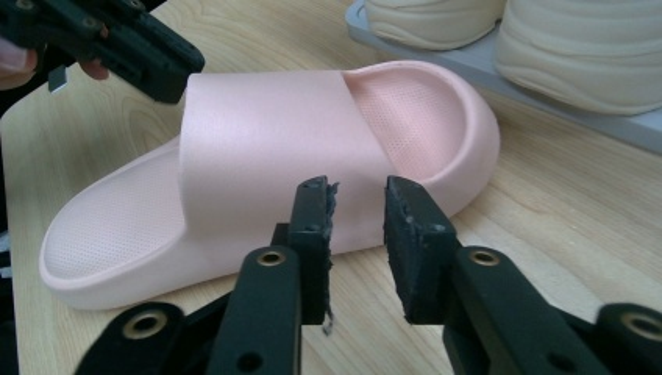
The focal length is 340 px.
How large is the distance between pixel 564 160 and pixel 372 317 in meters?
0.12

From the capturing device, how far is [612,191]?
0.493 ft

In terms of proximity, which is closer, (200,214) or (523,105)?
(200,214)

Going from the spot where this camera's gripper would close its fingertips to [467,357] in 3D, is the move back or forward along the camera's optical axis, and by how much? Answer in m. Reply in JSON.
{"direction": "back", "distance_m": 0.046}

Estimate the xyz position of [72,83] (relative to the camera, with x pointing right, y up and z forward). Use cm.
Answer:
(-28.2, 11.3, 36.8)

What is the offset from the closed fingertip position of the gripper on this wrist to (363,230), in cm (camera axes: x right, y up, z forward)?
(0.6, -1.3, 3.9)

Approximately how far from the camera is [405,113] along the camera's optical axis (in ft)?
0.55

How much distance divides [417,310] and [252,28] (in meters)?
0.31

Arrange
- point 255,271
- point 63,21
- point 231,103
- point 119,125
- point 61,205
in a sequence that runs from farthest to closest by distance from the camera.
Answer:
1. point 119,125
2. point 61,205
3. point 63,21
4. point 231,103
5. point 255,271

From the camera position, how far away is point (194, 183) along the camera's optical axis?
12.3 centimetres

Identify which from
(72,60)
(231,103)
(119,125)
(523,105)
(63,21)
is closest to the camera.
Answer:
(231,103)

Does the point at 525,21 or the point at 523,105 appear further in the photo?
the point at 523,105

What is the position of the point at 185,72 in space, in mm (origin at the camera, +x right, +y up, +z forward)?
(-79, 62, 183)

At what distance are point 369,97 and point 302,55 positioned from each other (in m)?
0.12

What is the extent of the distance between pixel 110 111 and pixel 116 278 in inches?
8.22

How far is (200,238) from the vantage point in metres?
0.14

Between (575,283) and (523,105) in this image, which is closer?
(575,283)

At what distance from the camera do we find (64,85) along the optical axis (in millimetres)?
372

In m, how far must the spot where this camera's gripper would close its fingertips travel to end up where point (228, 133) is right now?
0.05

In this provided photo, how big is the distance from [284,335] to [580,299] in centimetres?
13.4

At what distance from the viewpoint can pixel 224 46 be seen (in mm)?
318

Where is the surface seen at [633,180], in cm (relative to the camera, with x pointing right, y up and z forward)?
(13.5, 0.3, 15.0)

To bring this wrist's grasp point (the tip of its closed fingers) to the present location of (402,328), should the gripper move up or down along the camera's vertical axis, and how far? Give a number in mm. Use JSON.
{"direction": "down", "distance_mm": 54}

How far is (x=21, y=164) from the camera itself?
12.16 inches

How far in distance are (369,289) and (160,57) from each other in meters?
0.16

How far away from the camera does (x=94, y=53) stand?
170 millimetres

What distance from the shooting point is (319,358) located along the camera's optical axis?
14.8cm
